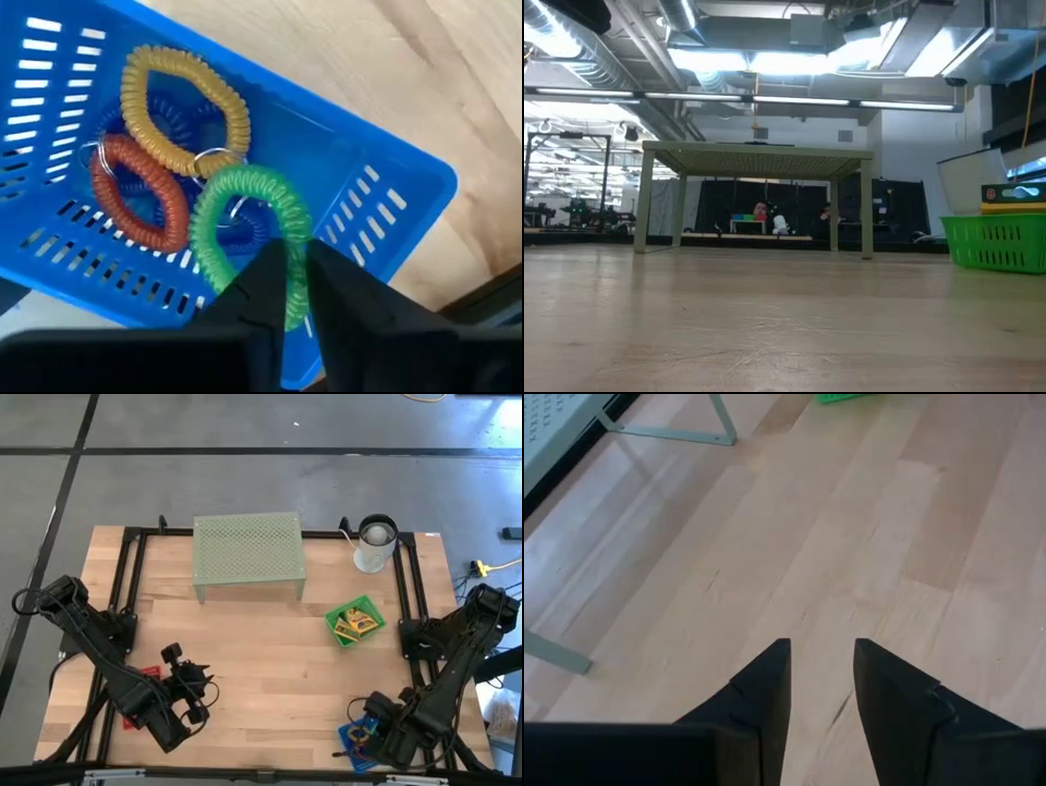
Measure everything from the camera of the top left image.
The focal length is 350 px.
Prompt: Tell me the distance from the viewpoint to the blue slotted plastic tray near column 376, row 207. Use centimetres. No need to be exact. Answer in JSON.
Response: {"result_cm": 15}

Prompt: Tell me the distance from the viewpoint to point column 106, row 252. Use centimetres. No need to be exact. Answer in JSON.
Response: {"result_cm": 16}

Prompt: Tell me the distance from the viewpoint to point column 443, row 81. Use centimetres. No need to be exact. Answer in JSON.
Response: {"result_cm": 16}

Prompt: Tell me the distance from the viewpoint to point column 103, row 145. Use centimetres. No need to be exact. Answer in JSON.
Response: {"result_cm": 15}

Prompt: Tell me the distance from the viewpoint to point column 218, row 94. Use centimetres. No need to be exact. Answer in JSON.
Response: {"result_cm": 14}

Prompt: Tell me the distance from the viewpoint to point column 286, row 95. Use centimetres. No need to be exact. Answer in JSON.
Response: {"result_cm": 11}

